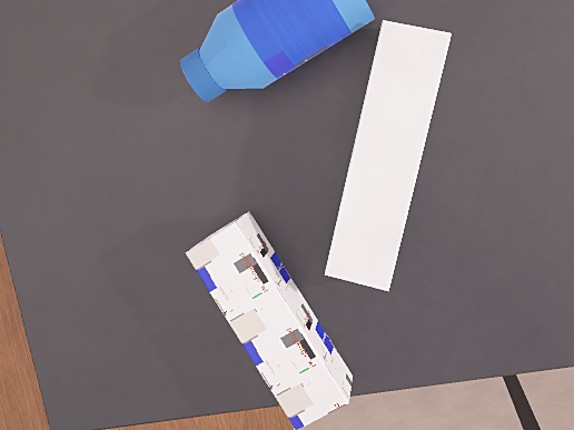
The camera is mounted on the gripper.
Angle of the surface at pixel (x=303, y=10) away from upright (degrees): 81 deg
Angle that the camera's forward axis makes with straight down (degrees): 14 deg
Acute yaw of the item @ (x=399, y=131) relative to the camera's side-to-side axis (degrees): 78 deg
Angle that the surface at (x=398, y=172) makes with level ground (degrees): 0 deg
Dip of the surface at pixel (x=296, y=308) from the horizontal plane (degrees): 89 deg
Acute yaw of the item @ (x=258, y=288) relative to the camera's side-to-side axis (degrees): 57 deg
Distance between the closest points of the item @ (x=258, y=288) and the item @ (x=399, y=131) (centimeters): 3 centimeters
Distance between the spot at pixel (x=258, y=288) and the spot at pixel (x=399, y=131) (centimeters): 12 centimeters
